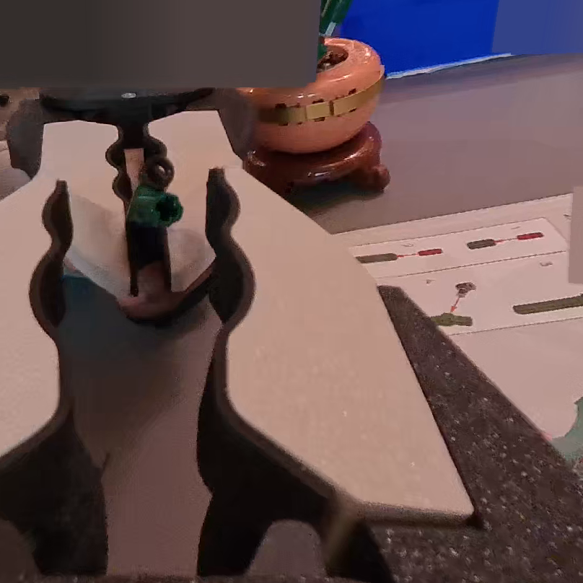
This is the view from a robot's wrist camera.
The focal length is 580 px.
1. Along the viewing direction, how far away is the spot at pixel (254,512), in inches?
3.0 inches
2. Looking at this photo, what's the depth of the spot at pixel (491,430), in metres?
0.081 metres
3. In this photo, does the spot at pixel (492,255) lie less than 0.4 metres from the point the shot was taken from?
yep
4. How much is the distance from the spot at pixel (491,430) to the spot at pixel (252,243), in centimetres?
4.4 centimetres
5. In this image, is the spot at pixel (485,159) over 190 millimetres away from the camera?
yep
